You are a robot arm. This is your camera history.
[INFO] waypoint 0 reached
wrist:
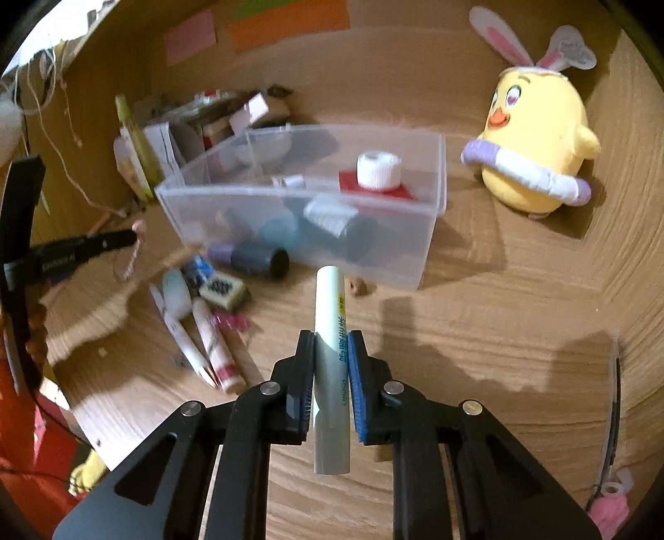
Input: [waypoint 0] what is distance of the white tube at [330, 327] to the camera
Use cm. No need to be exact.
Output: 12
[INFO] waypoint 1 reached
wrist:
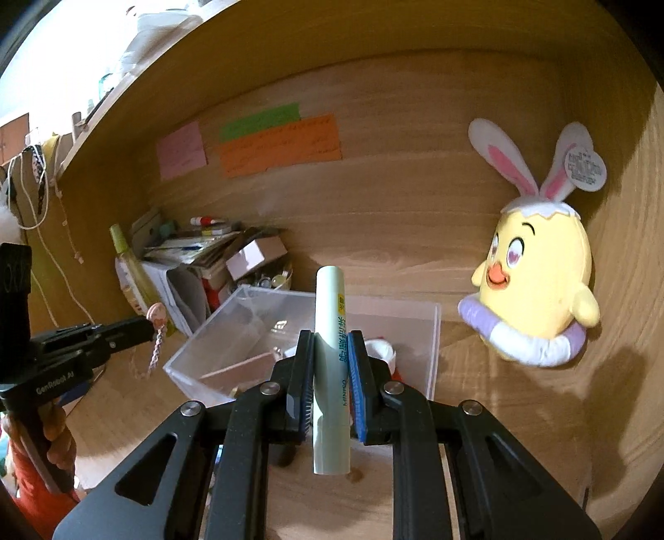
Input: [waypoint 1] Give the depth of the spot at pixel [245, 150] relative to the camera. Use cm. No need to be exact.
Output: 35
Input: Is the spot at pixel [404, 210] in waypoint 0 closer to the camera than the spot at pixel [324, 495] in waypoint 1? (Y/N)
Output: Y
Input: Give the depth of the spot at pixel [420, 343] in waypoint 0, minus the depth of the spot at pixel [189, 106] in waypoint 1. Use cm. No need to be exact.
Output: -12
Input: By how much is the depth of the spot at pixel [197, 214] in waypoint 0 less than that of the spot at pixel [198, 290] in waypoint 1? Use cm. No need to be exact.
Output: 16
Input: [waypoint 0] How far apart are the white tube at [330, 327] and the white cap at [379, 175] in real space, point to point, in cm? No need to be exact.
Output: 15
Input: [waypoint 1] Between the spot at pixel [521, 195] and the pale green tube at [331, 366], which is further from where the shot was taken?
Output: spot at pixel [521, 195]
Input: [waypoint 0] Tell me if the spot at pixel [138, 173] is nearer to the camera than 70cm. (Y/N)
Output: Y
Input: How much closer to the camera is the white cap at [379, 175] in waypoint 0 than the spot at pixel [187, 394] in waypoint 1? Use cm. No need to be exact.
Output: 4
